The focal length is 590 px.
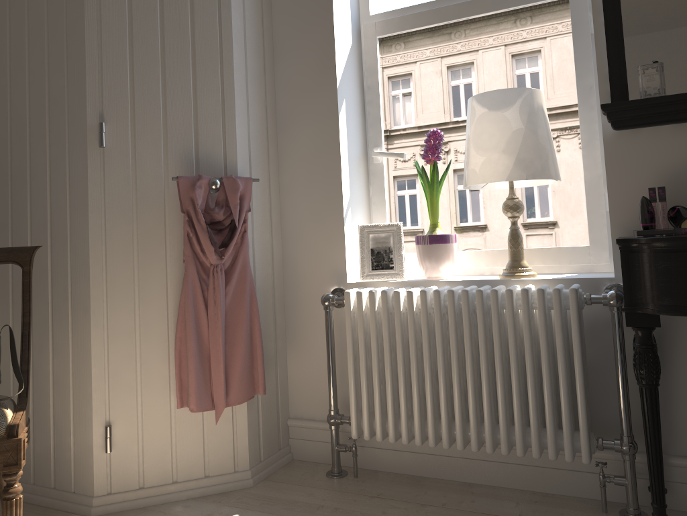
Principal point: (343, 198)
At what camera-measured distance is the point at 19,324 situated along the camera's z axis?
7.08ft

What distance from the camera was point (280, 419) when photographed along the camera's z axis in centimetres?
233

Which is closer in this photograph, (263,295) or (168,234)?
(168,234)

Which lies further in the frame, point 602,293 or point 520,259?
point 520,259

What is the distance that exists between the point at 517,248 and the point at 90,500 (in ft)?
5.48

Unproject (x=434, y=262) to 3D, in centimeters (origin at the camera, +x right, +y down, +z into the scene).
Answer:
(34, 24, 219)

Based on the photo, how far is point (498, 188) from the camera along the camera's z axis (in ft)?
7.53

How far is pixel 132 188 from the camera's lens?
2.09m

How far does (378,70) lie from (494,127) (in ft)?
2.35

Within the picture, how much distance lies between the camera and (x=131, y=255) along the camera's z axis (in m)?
2.06

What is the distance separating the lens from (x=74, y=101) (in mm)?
2082

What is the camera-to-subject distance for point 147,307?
2.06 metres

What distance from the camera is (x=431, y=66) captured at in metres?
2.46

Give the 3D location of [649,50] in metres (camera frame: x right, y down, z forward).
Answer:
(0.97, -0.47, 1.87)

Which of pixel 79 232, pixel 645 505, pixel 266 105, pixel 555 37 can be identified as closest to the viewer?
pixel 645 505

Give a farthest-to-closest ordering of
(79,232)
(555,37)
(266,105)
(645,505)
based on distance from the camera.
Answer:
(266,105) > (555,37) > (79,232) > (645,505)

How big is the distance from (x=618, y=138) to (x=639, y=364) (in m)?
0.73

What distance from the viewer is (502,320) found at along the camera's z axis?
193cm

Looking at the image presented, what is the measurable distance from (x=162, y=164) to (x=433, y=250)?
1033mm

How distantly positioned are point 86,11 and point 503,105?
4.88ft

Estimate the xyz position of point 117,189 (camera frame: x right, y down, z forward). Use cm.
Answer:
(-79, -3, 206)

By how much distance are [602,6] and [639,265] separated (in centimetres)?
89
